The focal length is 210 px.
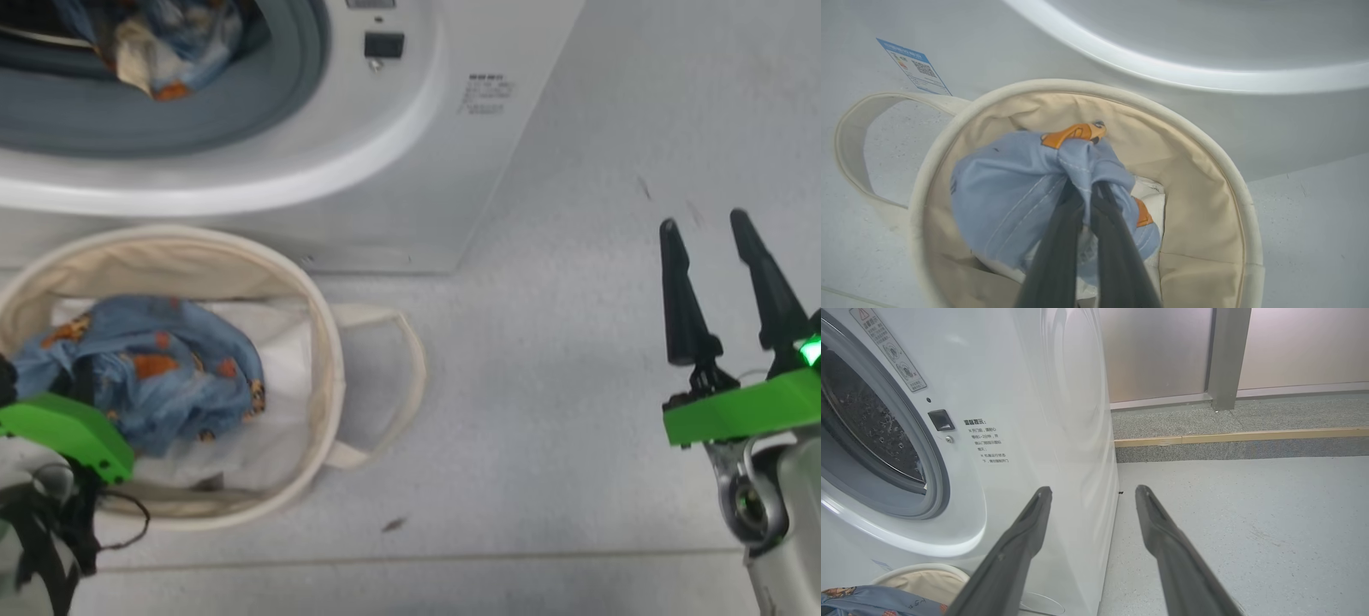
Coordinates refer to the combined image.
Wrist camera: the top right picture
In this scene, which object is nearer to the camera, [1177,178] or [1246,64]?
[1246,64]

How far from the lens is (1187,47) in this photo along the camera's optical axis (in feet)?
0.584

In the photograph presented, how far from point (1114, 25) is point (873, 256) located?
0.447m

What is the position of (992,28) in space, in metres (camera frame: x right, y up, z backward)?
(-0.091, 0.110, -0.188)

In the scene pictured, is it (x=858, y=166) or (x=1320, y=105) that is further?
(x=858, y=166)

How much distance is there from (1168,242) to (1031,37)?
10.54 inches

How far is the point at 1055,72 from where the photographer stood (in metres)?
0.216

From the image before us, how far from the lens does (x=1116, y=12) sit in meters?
0.166

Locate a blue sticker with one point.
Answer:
(913, 66)

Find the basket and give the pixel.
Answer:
(1207,205)

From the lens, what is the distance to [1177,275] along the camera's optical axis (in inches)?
8.84

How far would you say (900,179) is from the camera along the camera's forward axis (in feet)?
1.095

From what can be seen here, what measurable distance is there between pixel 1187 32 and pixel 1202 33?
0.037ft

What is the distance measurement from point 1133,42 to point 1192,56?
0.175 feet

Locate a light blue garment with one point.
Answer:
(1009, 193)

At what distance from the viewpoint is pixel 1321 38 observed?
14.0 cm

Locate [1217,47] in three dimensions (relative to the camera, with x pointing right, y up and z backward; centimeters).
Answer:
(10.2, 8.5, -17.0)

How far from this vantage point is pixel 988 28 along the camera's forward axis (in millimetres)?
188

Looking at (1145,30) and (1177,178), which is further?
(1177,178)

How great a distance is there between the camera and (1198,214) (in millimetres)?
224
